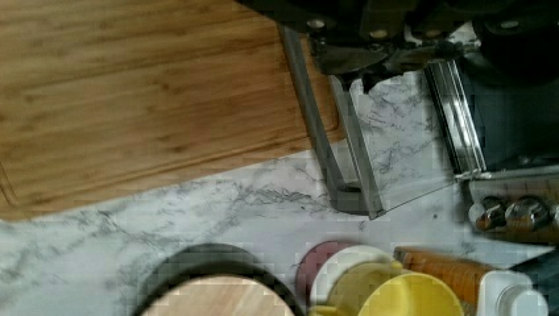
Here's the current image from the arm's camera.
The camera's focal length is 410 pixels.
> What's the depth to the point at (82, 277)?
Roughly 43.9cm
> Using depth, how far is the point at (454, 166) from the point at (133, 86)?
Roughly 41.4cm
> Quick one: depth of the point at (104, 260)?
Roughly 44.5cm
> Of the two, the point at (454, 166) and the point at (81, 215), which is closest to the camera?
The point at (81, 215)
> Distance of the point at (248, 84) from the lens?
Roughly 48.3cm
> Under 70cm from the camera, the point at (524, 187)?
Yes
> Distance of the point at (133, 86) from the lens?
Roughly 45.2cm
